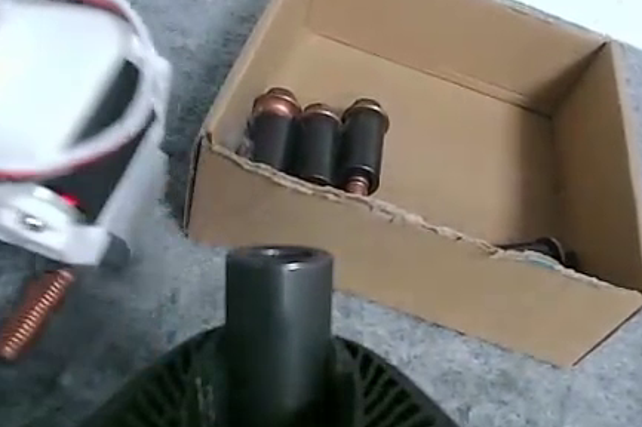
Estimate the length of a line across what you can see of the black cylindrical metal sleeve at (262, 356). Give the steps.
Actual span ≈ 1.9 cm
Edge pixels: (224, 356), (331, 358)
Apparent span = √((331 - 224)² + (358 - 356)²) = 107 px
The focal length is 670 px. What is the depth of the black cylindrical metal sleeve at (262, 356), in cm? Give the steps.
Distance = focal length × actual span / apparent span = 670 × 1.9 / 107 = 11.9 cm
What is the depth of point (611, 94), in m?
0.295
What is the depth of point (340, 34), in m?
0.345
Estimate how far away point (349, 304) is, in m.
0.243
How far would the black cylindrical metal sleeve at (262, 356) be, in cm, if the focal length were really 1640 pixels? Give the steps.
Distance = focal length × actual span / apparent span = 1640 × 1.9 / 107 = 29.1 cm
